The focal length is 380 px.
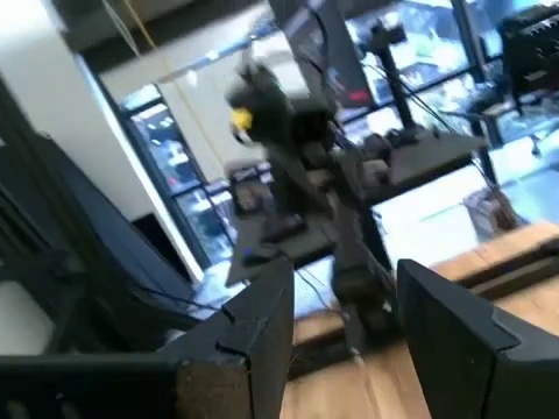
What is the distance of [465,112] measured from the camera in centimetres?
227.8

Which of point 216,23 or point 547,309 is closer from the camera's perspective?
point 547,309

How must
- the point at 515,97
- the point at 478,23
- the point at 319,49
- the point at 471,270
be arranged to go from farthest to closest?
1. the point at 478,23
2. the point at 515,97
3. the point at 319,49
4. the point at 471,270

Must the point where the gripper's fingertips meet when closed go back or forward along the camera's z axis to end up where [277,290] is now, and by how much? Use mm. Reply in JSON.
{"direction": "back", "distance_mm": 25}

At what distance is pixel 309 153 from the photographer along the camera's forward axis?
0.41 metres

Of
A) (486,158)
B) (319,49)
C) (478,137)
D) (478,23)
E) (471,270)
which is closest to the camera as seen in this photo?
(471,270)

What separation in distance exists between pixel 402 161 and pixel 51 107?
10.908ft

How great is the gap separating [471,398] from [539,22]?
234.6 cm

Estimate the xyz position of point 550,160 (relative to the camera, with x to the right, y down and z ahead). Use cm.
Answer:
(227.7, -41.8, 293.7)

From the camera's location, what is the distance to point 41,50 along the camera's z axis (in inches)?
130.47

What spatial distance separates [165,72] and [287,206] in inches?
127.91

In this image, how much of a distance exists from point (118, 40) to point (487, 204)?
129.10 inches

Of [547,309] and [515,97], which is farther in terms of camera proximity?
[515,97]

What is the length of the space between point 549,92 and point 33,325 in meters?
3.63

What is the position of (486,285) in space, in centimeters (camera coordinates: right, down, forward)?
(35.9, 13.2, 61.8)

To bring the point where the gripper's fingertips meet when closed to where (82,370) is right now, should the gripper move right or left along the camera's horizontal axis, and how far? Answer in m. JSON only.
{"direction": "left", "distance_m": 0.039}

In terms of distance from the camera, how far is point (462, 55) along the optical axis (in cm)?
333.5

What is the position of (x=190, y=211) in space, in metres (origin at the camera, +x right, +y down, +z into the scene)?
(-0.822, 0.015, 3.632)

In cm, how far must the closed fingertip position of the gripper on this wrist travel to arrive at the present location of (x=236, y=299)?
4.1

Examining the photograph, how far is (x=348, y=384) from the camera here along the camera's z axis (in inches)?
22.83

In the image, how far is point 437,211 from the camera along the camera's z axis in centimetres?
291.9

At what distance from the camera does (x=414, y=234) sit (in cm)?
275.8

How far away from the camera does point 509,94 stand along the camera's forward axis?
82.71 inches

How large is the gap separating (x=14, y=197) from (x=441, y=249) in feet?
9.27

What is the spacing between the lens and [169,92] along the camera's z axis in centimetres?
312.2

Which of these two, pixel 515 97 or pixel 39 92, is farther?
pixel 39 92

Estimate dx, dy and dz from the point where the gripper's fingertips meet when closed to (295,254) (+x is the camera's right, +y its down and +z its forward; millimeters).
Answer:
(24, 99, 888)
